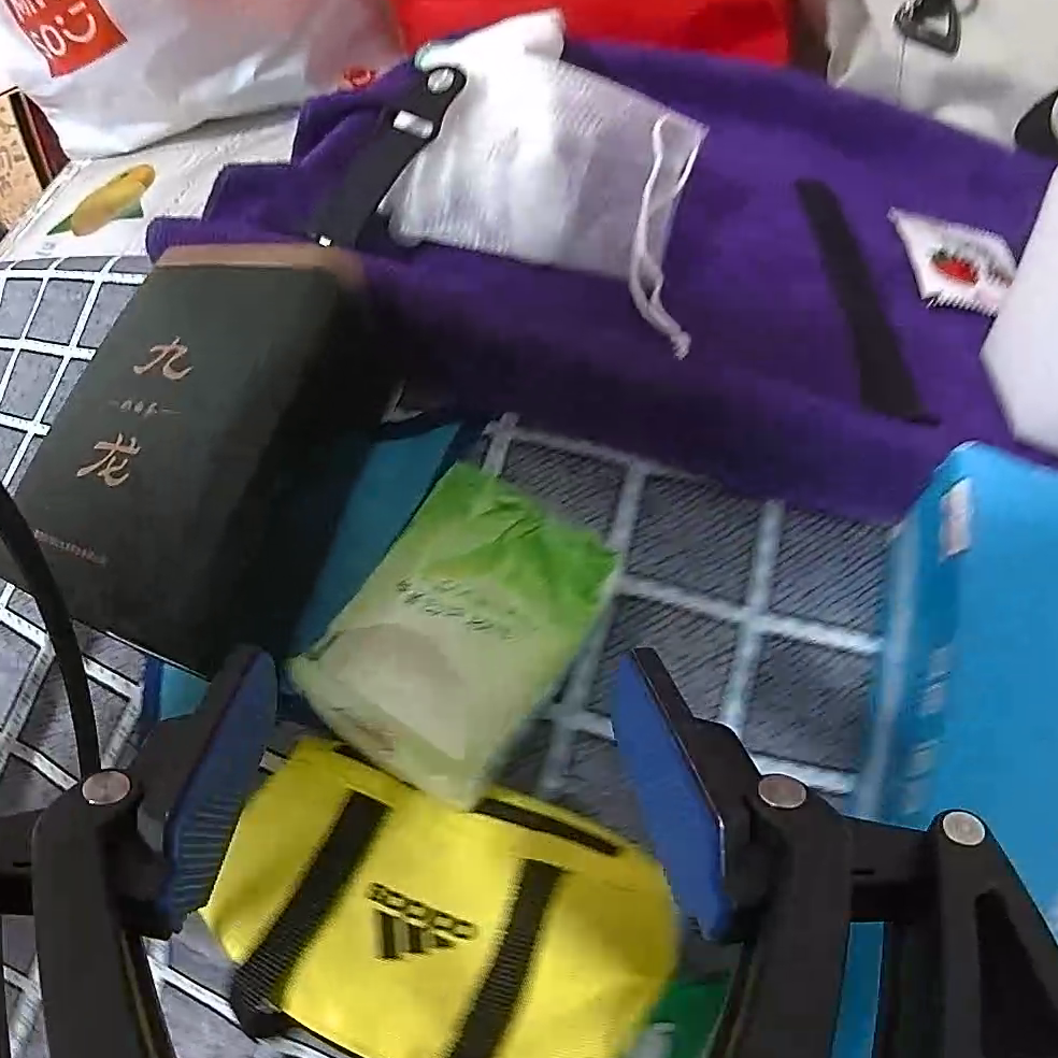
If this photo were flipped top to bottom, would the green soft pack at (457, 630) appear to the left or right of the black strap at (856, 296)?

left

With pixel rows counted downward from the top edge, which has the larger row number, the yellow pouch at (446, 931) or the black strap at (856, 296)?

the yellow pouch

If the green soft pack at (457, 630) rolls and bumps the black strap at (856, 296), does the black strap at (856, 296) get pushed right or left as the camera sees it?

right

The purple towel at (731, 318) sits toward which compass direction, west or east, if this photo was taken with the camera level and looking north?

east

